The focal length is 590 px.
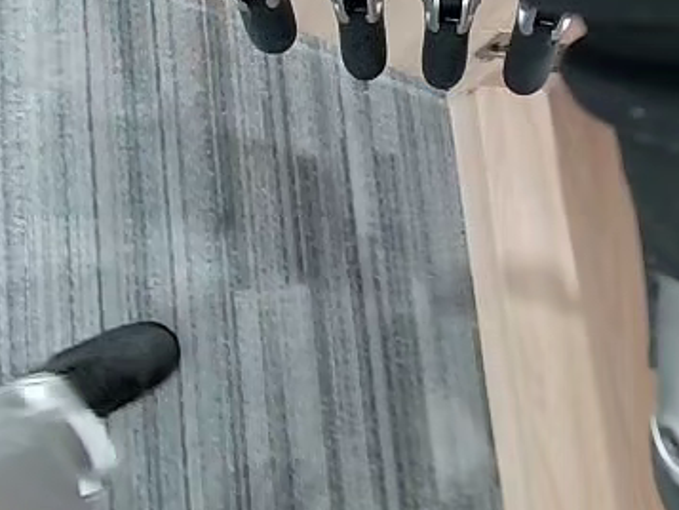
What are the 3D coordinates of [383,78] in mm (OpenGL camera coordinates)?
(51, 207, -683)

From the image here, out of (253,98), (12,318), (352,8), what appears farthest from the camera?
(253,98)

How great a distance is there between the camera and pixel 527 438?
62.2 cm

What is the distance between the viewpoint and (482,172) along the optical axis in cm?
65.6

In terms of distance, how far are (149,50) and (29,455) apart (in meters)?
0.45

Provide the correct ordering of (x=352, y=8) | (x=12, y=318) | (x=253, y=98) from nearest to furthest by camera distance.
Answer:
(x=352, y=8)
(x=12, y=318)
(x=253, y=98)

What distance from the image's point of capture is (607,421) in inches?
25.63

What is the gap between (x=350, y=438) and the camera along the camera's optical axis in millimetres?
624

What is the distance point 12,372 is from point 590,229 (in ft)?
1.96

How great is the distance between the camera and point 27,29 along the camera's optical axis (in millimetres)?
563

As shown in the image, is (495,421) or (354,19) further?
(495,421)

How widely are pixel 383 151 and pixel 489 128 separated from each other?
0.406 ft

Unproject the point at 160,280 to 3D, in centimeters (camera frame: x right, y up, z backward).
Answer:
(-16.5, -2.2, -58.0)

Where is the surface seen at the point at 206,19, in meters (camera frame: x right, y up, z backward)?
(-0.136, 0.244, -0.619)

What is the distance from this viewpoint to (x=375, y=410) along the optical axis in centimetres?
63.6

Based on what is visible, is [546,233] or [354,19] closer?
[354,19]

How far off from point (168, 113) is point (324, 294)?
0.24 m

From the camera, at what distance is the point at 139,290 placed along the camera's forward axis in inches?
22.56

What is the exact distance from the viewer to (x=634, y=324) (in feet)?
2.23

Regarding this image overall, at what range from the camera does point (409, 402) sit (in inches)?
25.60

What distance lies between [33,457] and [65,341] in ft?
1.04

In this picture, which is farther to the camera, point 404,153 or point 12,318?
point 404,153

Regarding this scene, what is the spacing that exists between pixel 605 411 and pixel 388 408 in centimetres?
24.5
